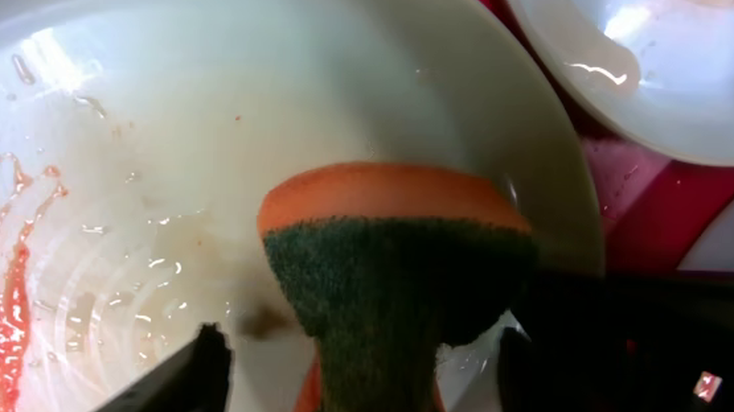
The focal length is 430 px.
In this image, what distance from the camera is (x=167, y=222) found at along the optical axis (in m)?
0.096

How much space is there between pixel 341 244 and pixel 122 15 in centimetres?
6.2

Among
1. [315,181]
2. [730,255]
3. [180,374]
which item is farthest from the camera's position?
[730,255]

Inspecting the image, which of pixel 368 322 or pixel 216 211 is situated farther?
pixel 216 211

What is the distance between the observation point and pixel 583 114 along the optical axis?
0.112 metres

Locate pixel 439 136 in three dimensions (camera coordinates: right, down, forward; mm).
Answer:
(17, -17, 102)

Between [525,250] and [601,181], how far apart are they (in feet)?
0.187

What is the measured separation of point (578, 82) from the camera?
102mm

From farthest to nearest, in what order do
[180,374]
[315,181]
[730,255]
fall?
[730,255] > [315,181] > [180,374]

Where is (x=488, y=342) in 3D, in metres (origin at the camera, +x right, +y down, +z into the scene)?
(0.036, 0.041, 0.128)

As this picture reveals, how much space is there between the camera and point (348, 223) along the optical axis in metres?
0.071

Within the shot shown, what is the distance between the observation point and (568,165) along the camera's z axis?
0.326ft

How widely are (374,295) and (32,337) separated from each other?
3.27 inches

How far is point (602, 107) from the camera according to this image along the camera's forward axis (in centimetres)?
10.4

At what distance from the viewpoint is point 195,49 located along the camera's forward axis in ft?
0.281

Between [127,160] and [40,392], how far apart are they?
0.062 m

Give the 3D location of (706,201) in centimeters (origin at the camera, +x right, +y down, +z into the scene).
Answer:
(10.5, -0.1, 13.2)

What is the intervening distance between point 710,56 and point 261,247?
0.418ft

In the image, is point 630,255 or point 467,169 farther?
point 630,255

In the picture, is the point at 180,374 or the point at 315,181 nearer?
the point at 180,374

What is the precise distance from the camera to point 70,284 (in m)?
0.095

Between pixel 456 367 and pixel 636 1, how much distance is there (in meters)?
0.108

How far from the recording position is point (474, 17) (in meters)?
0.090
